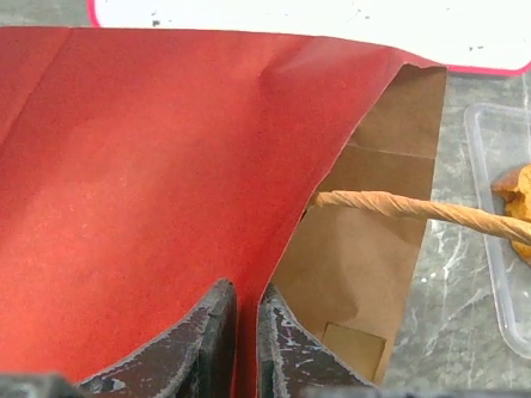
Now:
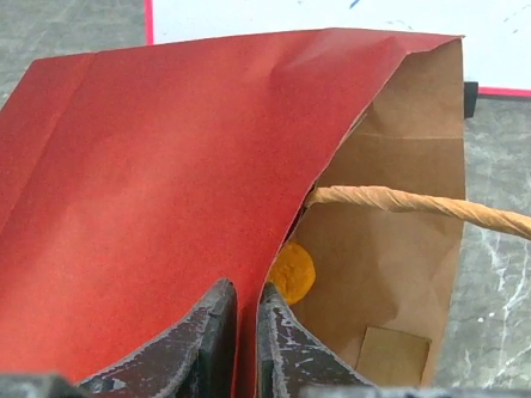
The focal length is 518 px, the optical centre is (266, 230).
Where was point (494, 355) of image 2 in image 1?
[437, 312]
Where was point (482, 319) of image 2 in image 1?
[425, 279]
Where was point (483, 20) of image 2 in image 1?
out of view
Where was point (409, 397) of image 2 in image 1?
on the gripper
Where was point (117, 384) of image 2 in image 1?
on the gripper
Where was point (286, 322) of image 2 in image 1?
on the gripper
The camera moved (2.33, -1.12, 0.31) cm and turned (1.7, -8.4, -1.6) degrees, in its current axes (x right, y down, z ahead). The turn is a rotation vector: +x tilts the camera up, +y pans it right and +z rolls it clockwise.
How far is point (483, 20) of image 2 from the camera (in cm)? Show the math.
In image 1: out of view, so can't triangulate
Depth by eye: about 42.7 cm
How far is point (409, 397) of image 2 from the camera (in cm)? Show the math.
In image 1: it moves with the camera, so can't triangulate
Depth by eye: about 3.4 cm
